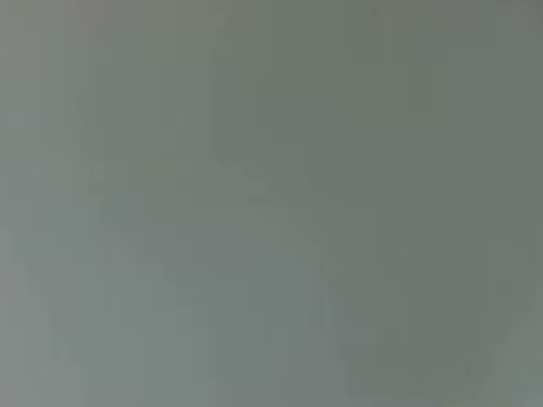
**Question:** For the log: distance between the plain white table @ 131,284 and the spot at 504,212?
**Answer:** 9.6 centimetres

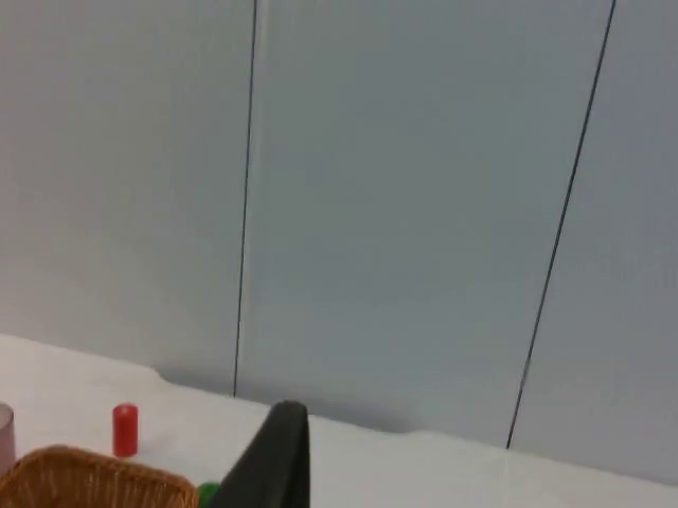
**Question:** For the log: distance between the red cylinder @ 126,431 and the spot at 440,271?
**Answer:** 43.3 centimetres

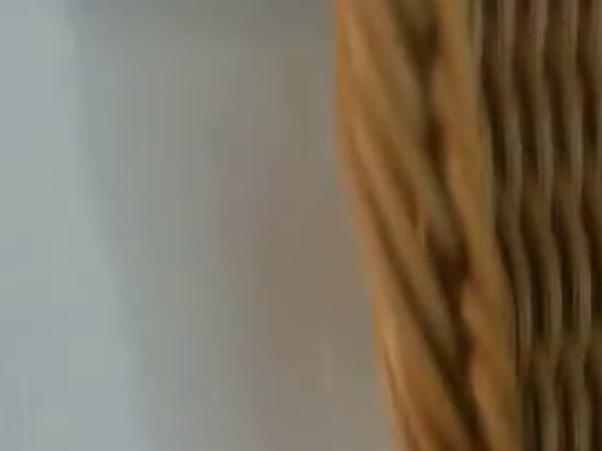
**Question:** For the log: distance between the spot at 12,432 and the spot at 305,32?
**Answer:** 8.5 centimetres

